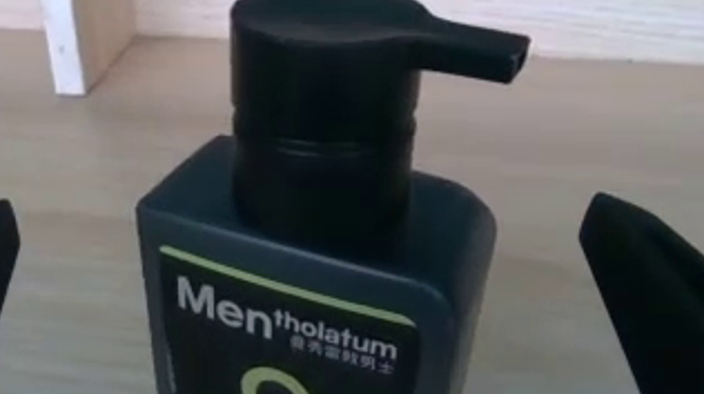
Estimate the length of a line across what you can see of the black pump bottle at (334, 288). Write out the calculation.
True span ≈ 5.9 cm
Endpoints: (142, 246), (475, 320)
Apparent span = √((475 − 142)² + (320 − 246)²) = 341 px
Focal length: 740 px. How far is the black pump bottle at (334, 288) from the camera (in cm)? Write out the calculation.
Distance = focal length × true span / apparent span = 740 × 5.9 / 341 = 12.8 cm
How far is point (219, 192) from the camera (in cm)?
13.0
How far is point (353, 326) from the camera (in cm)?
12.0
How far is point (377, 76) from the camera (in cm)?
10.4
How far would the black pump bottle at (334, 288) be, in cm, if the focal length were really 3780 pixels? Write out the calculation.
Distance = focal length × true span / apparent span = 3780 × 5.9 / 341 = 65.4 cm
